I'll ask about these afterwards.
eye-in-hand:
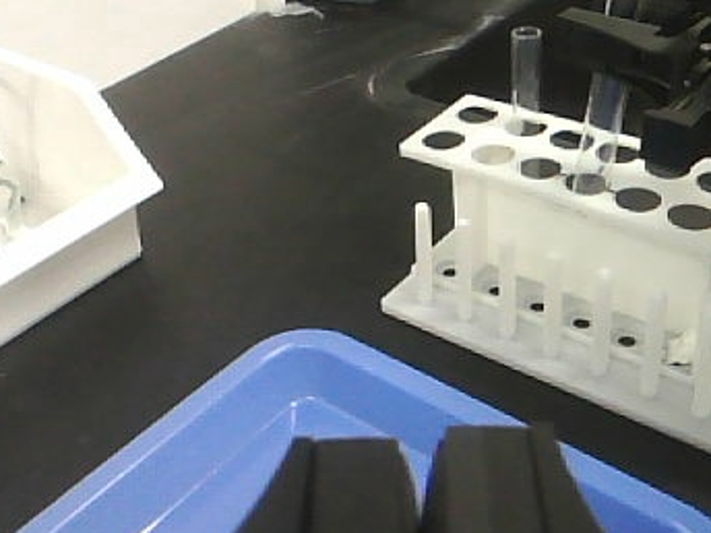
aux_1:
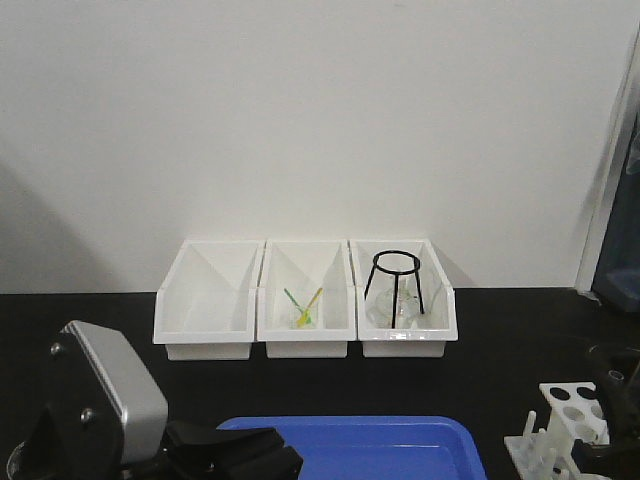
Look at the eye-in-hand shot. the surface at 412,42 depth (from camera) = 87.8 centimetres.
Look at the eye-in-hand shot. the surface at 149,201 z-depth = 71.5 centimetres.
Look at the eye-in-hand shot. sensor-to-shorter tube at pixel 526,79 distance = 55.8 centimetres.
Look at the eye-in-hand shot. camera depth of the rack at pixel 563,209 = 51.1 centimetres.
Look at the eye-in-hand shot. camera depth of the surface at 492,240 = 55.4 centimetres.
